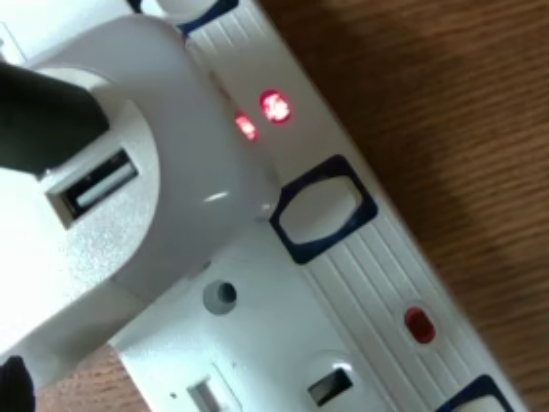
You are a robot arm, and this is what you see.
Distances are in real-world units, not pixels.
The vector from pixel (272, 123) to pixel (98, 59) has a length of 4 centimeters.
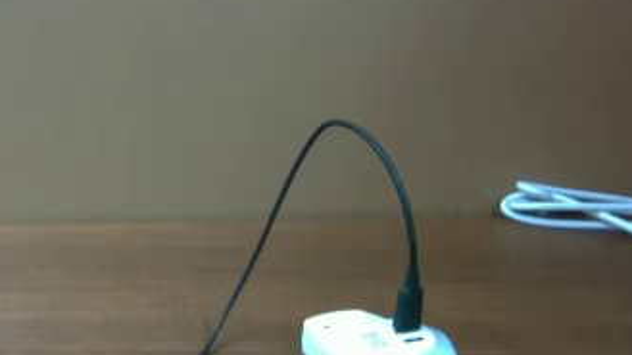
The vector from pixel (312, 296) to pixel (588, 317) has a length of 20 centimeters.
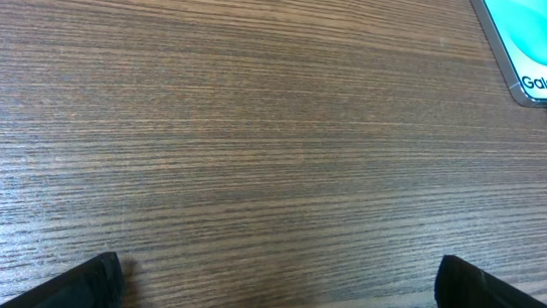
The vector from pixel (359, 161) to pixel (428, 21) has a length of 11 centimeters.
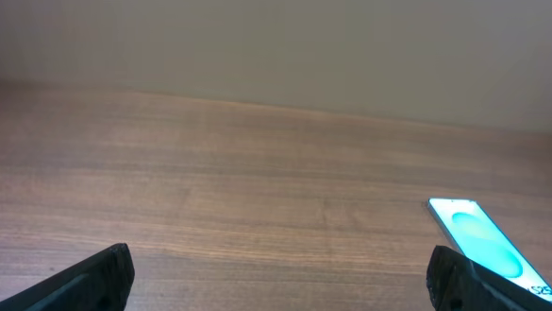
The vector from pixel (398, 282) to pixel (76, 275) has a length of 28 centimeters.
